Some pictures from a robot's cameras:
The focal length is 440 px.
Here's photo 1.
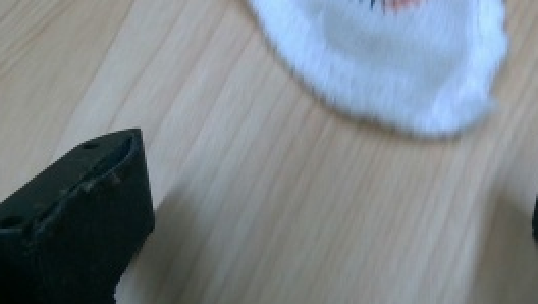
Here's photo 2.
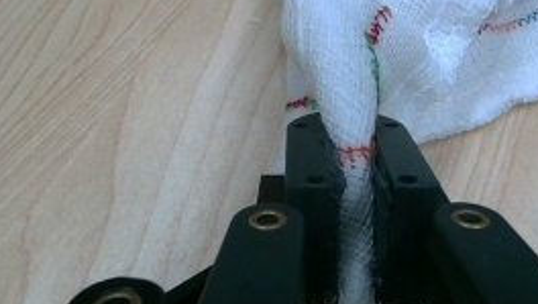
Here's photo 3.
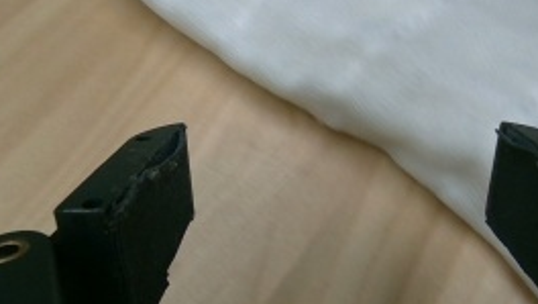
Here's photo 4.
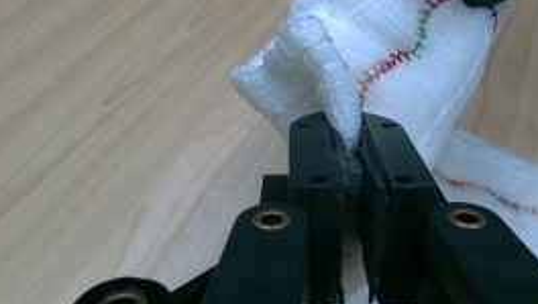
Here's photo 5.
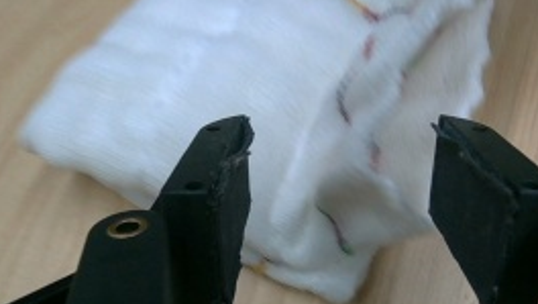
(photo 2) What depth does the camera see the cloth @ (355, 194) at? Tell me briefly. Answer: 95mm from the camera.
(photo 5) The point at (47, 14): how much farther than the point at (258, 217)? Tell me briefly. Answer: 91mm, approximately.
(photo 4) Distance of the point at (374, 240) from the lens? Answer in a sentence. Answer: It's 87mm away.
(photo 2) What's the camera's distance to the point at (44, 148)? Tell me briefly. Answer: About 147mm.
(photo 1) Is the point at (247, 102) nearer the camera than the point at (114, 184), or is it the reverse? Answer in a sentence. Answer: The point at (114, 184) is nearer.
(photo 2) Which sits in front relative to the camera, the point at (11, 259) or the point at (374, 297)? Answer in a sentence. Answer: It looks like the point at (374, 297) is nearer.
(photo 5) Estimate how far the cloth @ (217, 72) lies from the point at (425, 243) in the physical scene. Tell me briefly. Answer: approx 91mm
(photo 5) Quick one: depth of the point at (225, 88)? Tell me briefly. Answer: 153mm from the camera.
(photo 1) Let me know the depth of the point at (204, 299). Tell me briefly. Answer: About 93mm from the camera.
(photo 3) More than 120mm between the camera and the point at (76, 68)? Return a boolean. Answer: true
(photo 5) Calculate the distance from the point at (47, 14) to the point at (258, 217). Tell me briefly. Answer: Estimated: 163mm.
